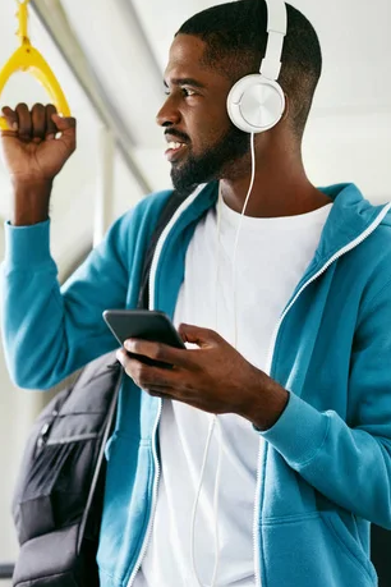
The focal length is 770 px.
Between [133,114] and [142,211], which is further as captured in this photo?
[133,114]

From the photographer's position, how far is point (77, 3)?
1.91 m

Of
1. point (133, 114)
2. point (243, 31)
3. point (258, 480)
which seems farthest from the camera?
point (133, 114)

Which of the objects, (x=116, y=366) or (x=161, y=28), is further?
(x=161, y=28)

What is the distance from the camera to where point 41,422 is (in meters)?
1.34

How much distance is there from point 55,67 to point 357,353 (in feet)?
4.67

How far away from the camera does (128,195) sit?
2.96 m

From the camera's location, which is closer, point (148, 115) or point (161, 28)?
point (161, 28)

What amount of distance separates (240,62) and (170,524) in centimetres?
67

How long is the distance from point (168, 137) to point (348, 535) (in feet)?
1.98

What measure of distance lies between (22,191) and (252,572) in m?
0.59

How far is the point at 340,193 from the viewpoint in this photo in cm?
113

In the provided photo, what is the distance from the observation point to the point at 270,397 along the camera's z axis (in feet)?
2.73

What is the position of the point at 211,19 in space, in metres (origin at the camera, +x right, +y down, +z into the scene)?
(0.02, -0.42, 1.18)

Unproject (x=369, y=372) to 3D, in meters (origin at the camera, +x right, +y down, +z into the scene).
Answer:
(0.21, 0.10, 0.96)

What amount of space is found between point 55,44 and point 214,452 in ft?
4.23

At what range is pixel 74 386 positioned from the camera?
137 centimetres

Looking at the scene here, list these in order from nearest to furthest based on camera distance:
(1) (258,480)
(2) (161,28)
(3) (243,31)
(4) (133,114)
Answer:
1. (1) (258,480)
2. (3) (243,31)
3. (2) (161,28)
4. (4) (133,114)

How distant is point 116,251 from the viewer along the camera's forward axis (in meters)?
1.21

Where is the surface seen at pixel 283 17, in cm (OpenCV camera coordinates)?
(13, -41, 114)

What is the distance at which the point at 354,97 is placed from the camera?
8.51 ft

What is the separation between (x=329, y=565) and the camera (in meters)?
0.88

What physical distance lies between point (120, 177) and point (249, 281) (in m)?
1.92
